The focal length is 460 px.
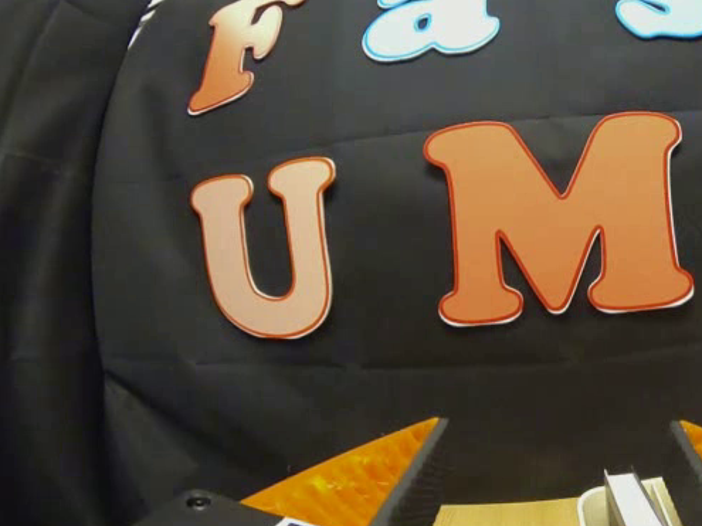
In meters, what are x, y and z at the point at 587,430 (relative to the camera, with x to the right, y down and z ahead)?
(0.352, 0.315, 0.610)

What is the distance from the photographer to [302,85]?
2.528ft

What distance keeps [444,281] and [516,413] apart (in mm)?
267

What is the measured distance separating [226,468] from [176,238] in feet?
1.842

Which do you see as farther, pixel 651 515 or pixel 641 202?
pixel 641 202

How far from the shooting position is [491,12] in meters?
0.622

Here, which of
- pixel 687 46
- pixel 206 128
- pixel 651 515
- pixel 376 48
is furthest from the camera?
pixel 206 128

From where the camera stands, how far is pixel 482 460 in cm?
68.9

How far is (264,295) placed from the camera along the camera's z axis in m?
0.815

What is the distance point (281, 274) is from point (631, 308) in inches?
22.59

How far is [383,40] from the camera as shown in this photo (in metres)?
0.703

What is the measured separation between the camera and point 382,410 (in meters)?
0.744

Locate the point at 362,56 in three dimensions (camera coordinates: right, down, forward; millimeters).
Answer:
(-12, -397, 721)

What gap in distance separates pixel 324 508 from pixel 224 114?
88.4cm

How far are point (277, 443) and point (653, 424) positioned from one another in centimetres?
70.2

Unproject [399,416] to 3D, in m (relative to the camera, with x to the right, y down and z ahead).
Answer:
(0.064, 0.290, 0.733)

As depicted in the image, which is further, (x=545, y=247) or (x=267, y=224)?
(x=267, y=224)

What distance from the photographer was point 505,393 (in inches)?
25.79

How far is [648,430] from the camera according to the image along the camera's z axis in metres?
0.569

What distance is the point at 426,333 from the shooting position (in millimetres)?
689

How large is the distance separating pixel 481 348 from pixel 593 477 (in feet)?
1.108

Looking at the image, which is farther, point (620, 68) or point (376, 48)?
point (376, 48)

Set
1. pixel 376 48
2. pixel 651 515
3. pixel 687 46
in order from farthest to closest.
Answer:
pixel 376 48 → pixel 687 46 → pixel 651 515
